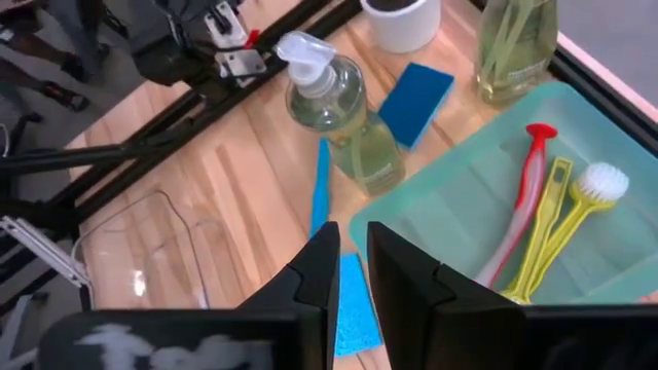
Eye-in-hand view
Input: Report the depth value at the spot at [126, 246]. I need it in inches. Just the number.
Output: 21.1
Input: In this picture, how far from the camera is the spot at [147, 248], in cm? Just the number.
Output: 52.0
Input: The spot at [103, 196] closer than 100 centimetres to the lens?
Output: yes
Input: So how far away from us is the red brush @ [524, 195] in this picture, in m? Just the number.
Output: 0.338
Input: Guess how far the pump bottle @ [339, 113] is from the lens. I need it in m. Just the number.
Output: 0.249
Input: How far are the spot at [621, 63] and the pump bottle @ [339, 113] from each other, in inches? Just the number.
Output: 53.7
